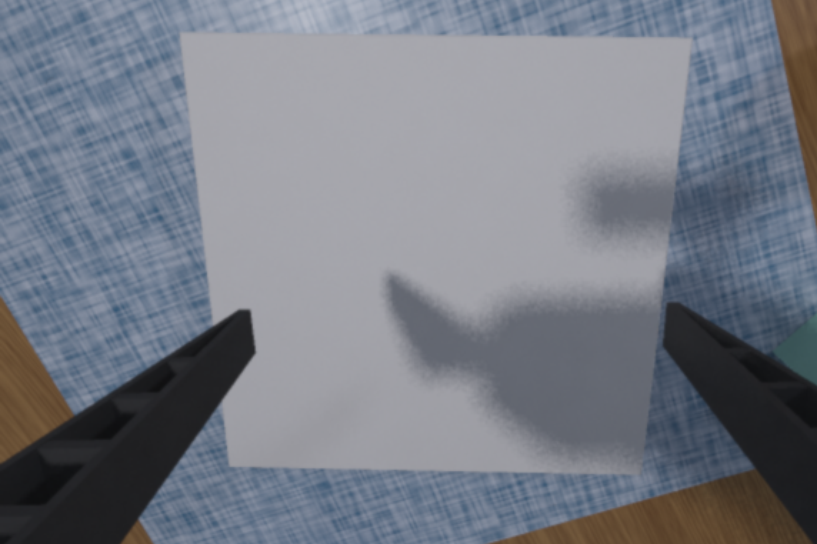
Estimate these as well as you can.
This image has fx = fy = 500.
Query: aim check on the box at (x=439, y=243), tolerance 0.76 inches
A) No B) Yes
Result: B
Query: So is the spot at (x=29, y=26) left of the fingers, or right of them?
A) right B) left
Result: B
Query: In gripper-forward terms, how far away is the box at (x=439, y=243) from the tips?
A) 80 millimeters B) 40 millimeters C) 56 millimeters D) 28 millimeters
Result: A
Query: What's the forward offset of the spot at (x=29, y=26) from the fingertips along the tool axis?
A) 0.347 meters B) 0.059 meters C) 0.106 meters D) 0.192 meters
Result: C
